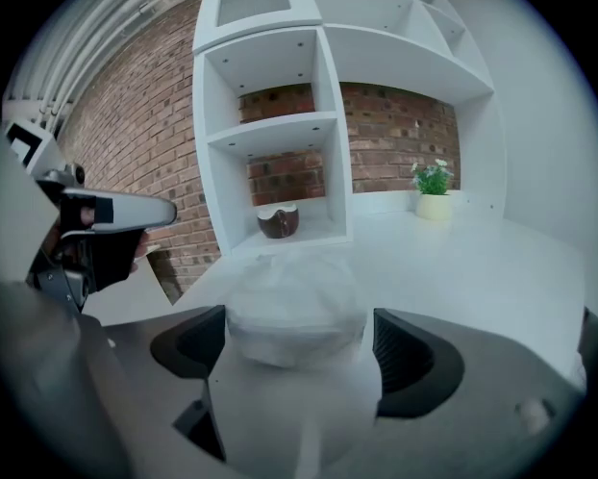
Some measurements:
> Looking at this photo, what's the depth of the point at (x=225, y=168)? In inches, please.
11.8
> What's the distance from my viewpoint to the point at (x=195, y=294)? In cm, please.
18.3
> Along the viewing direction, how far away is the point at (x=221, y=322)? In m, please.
0.084
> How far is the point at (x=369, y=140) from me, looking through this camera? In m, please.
0.480
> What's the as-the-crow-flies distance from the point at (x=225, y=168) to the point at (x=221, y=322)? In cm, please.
33.2
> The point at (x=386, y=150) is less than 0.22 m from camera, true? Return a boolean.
False
